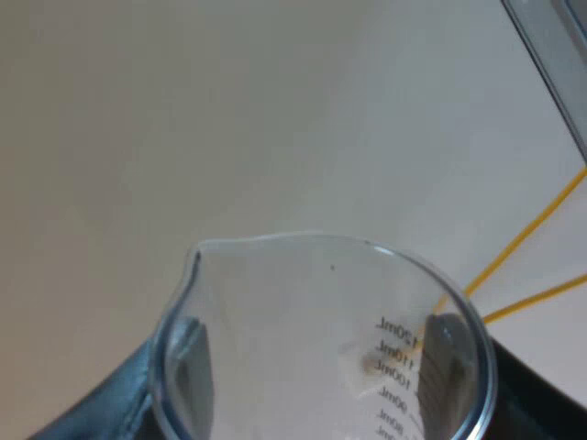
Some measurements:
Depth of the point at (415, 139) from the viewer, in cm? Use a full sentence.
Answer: The estimated depth of the point at (415, 139) from the camera is 64.3 centimetres.
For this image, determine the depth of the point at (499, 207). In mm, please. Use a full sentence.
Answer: The distance between the lens and the point at (499, 207) is 665 millimetres.
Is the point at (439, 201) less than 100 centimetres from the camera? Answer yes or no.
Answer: yes
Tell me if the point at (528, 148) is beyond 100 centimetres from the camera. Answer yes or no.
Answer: no
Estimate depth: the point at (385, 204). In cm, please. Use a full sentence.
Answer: In this image, the depth of the point at (385, 204) is roughly 64.0 centimetres.
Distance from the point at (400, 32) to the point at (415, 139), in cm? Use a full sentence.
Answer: The point at (415, 139) and the point at (400, 32) sit about 12.2 centimetres from each other.
